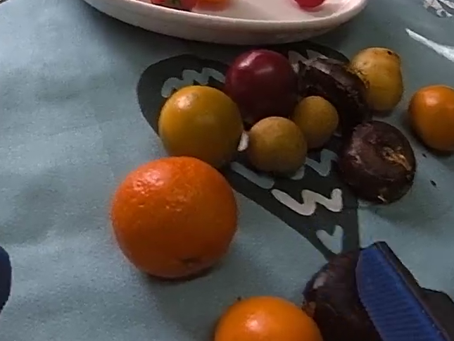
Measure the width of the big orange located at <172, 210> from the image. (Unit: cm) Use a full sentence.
A grasp on the big orange located at <172, 210> requires a jaw opening of about 4.4 centimeters.

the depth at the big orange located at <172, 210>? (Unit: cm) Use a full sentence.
The z-distance from the camera to the big orange located at <172, 210> is 13.9 centimeters.

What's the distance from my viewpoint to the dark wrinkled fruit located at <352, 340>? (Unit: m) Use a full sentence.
The dark wrinkled fruit located at <352, 340> is at a depth of 0.130 meters.

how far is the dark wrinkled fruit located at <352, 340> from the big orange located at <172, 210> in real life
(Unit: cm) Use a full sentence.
distance from the big orange located at <172, 210> to the dark wrinkled fruit located at <352, 340> is roughly 8.0 centimeters

